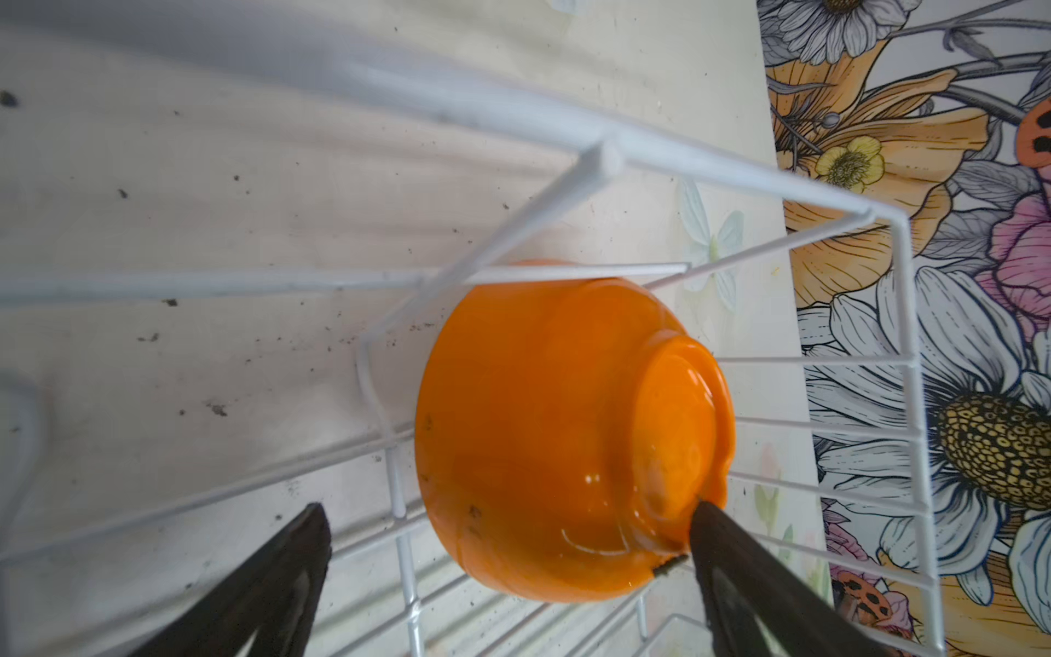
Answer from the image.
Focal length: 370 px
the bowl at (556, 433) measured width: 10 centimetres
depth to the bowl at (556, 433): 9 centimetres
